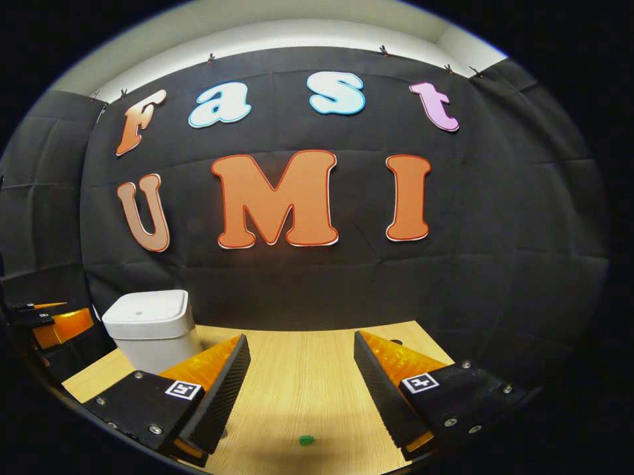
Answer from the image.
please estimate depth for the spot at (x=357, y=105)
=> Close to 23 inches.
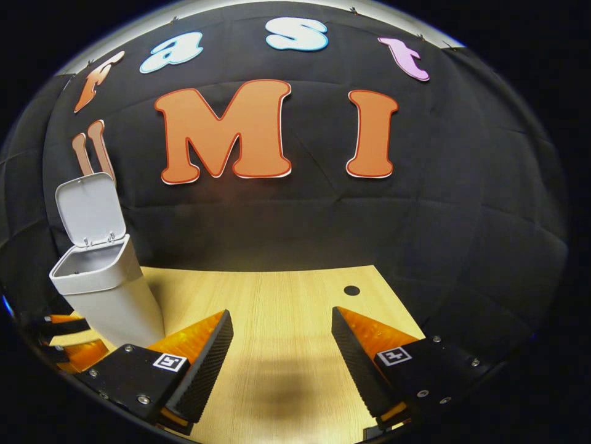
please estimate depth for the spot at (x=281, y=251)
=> Close to 25 inches.
